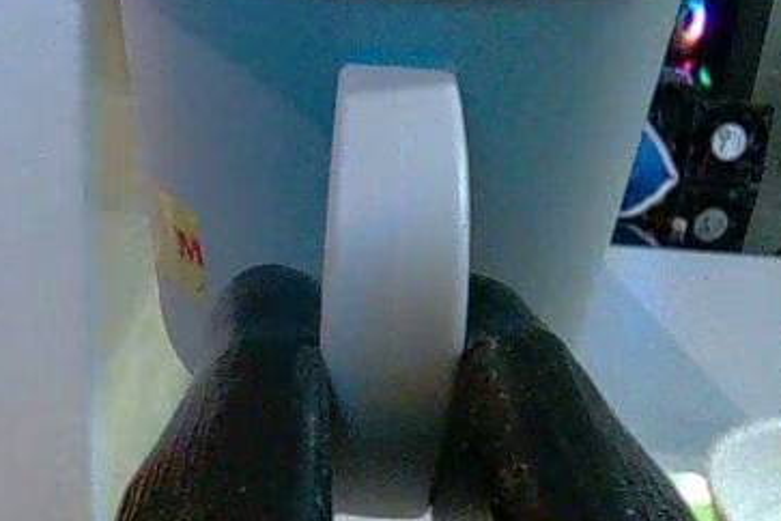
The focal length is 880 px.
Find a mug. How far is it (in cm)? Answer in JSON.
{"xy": [399, 13], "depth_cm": 8.8}
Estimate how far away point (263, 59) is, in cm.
9.7
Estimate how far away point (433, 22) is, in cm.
8.9
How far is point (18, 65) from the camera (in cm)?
25.5
